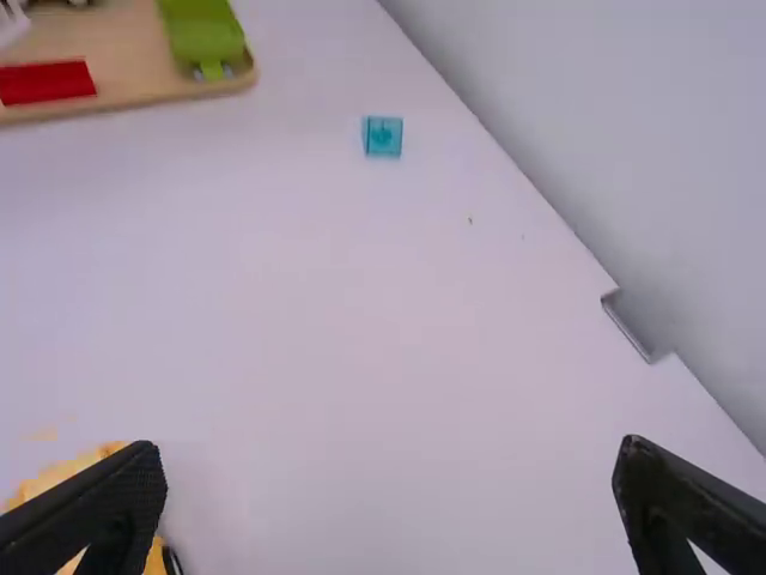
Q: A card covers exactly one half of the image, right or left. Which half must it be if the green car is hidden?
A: left
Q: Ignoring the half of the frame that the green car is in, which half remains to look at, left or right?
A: right
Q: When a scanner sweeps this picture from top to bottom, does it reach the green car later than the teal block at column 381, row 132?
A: no
